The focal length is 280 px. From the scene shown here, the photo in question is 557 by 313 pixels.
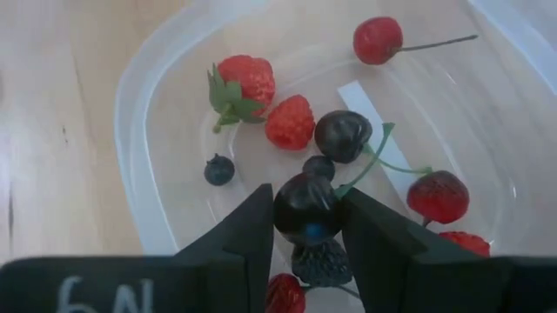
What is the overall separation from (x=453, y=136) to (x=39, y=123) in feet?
0.754

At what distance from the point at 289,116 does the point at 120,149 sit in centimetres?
9.7

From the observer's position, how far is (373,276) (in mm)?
77

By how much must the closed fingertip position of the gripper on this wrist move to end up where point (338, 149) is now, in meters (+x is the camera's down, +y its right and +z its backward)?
(-0.022, 0.016, -0.019)

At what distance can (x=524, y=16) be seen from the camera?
153mm

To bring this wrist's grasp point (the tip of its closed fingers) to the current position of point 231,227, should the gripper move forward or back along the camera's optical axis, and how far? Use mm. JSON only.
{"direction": "back", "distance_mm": 40}

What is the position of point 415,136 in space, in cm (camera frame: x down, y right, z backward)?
(-1.1, 7.0, -14.5)

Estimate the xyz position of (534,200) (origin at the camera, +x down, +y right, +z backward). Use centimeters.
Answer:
(2.1, 12.2, -13.4)

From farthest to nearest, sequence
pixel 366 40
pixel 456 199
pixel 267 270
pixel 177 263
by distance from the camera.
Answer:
pixel 366 40
pixel 456 199
pixel 267 270
pixel 177 263

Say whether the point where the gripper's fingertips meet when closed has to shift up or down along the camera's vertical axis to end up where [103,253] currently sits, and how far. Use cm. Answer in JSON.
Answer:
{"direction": "down", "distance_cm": 3.1}

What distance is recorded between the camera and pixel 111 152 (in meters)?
0.156

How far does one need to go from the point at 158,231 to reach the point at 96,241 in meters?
0.034

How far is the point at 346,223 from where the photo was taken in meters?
0.095

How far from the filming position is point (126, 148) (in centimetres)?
15.6

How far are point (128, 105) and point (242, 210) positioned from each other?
0.395 ft

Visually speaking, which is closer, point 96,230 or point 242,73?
point 242,73

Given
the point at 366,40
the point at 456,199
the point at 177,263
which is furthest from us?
the point at 366,40

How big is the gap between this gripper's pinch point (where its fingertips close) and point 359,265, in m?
0.031

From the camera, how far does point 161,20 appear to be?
171mm

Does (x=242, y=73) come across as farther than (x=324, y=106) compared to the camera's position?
No

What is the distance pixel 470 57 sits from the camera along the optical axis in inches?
5.90

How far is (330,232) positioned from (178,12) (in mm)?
157

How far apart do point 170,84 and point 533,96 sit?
19.4 cm

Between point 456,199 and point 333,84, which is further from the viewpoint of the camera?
point 333,84

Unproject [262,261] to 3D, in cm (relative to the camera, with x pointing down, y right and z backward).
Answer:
(2.7, -0.5, -7.4)

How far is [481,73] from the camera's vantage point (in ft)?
0.486

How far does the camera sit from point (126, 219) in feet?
0.485
